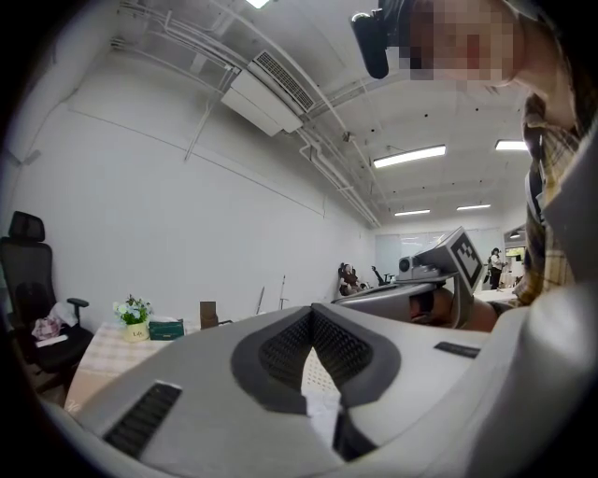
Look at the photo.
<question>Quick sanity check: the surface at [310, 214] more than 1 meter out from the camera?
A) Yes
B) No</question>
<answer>A) Yes</answer>
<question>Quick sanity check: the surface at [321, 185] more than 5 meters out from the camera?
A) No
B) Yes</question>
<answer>A) No</answer>
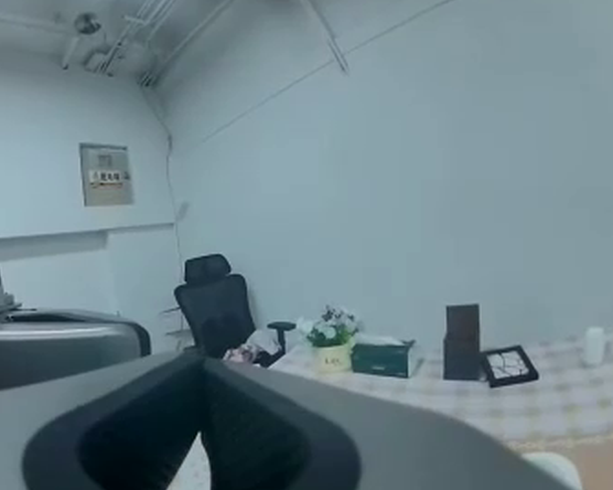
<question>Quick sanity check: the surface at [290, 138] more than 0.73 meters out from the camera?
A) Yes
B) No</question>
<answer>A) Yes</answer>
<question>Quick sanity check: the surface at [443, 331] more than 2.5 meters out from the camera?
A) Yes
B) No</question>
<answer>B) No</answer>
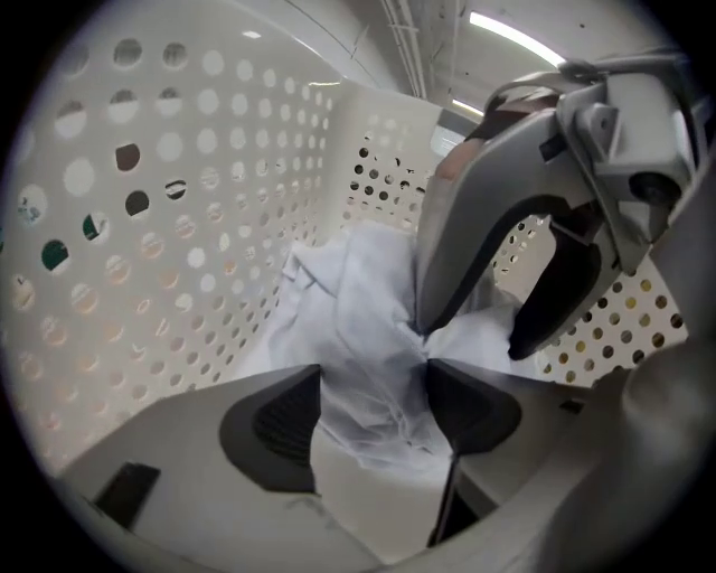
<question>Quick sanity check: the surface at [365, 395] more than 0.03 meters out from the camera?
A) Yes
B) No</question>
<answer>A) Yes</answer>
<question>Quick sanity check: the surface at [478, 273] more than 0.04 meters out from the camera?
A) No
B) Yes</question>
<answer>B) Yes</answer>
